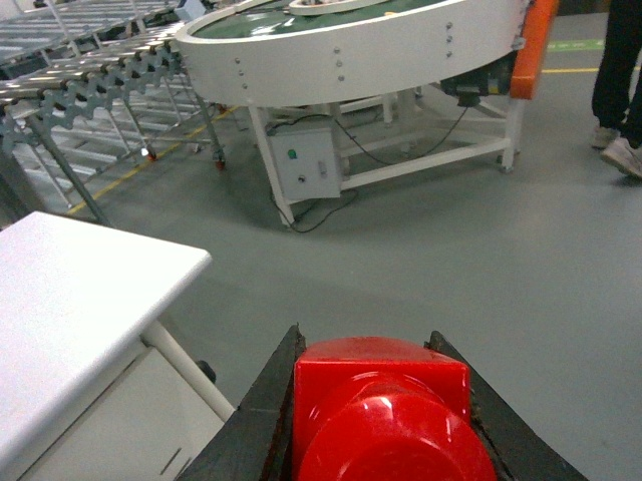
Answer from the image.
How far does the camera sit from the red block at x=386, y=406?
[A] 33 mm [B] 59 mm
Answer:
B
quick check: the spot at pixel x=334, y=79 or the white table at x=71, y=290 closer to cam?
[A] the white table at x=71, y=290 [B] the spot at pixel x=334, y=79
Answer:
A
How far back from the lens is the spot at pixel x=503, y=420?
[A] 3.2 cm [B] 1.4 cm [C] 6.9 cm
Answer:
C
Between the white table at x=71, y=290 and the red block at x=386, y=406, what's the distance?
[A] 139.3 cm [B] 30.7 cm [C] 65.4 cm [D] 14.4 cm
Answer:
C
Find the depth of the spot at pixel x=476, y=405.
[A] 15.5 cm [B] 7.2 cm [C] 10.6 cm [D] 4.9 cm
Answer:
B
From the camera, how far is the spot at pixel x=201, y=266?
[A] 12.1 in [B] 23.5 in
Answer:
B
